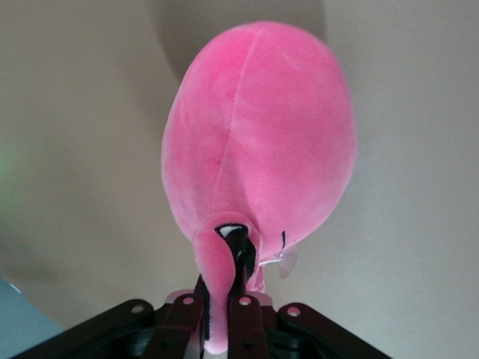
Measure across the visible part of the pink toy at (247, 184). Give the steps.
Actual span ≈ 12.6 cm
Edges: (169, 205), (354, 157)
Span in pixels = √((354 - 169)² + (205 - 157)²) = 191 px
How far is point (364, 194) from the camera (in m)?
0.353
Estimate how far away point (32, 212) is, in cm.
51.1
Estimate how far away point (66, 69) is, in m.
0.323
